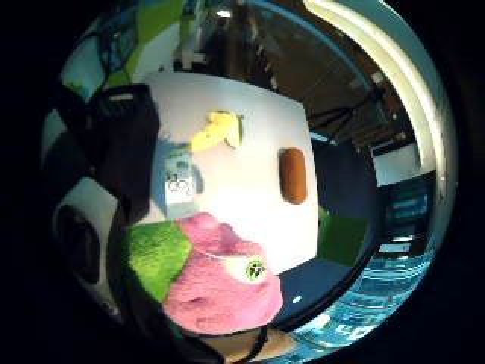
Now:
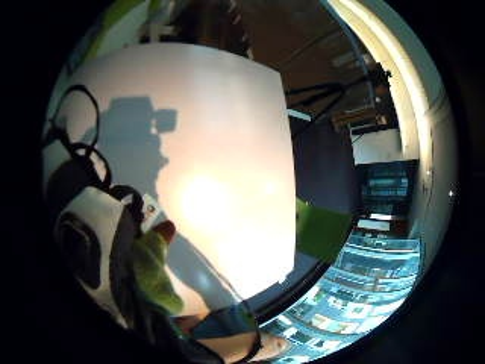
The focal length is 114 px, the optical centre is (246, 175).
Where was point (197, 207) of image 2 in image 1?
[259, 175]
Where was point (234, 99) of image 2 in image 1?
[278, 121]
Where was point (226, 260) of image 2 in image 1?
[270, 219]
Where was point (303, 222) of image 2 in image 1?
[326, 230]
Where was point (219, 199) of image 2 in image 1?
[271, 174]
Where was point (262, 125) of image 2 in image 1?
[294, 137]
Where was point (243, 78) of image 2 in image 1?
[282, 108]
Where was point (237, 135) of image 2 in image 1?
[281, 141]
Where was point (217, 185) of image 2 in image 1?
[270, 166]
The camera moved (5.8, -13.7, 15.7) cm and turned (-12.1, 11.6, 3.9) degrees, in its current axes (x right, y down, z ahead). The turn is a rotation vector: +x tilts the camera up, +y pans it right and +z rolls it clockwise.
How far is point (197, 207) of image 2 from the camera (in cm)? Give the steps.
In image 1: (259, 175)
Lens distortion: small
Corrected for the turn = (259, 175) rotated by (12.1, -11.6, -3.9) degrees = (235, 150)
Parallax in y = 150 − 207 = -57 px
Pixels from centre = 150 − 175 = -25 px
Depth = (focal length × move down − pixels from centre × move ahead) / parallax = (114 × (-13.7) − (-25) × 15.7) / (-57) = (-1561.8 − (-392.5)) / (-57) = -1169.3 / (-57) = 20.5 cm
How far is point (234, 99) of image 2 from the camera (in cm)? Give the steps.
In image 1: (278, 121)
Lens distortion: too large to triangulate
Estimated depth ≈ 23.7 cm
